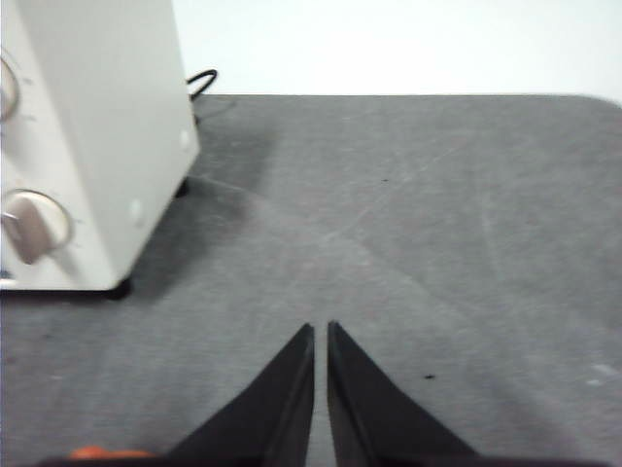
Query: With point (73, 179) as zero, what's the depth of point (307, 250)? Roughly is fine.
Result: 12 centimetres
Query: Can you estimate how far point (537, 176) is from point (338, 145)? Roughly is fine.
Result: 22 centimetres
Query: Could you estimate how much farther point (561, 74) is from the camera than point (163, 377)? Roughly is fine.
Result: 40 centimetres
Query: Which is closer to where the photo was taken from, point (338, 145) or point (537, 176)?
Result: point (537, 176)
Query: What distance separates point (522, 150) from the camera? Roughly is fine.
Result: 50 centimetres
